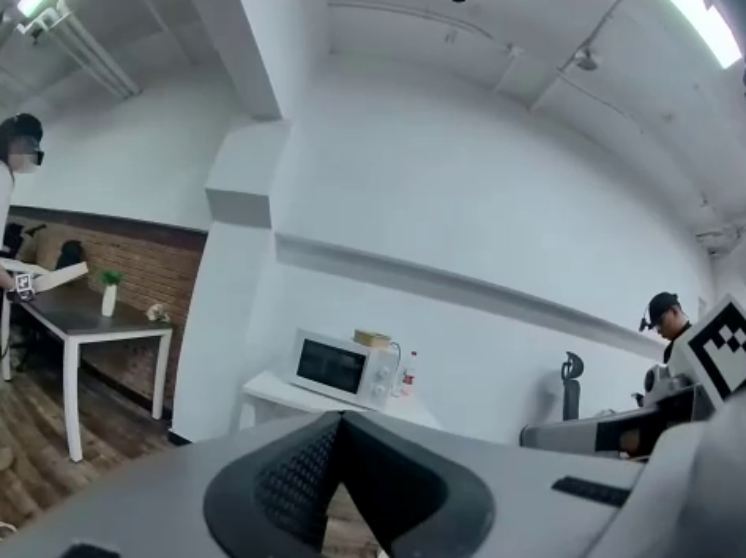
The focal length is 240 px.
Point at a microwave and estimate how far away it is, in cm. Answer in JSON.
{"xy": [352, 372], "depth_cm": 92.0}
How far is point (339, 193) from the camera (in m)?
1.322
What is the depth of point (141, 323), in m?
1.235
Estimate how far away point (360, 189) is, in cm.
131.6
